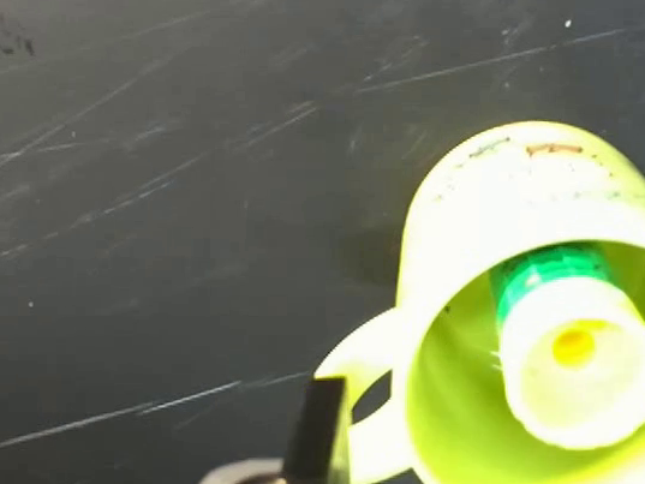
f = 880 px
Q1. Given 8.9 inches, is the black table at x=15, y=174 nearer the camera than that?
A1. no

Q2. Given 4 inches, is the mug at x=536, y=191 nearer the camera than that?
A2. no

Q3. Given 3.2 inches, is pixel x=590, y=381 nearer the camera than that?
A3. no

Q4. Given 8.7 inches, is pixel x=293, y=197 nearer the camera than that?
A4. no

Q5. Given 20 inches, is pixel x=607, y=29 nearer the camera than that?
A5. yes

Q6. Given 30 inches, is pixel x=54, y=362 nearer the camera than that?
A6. yes

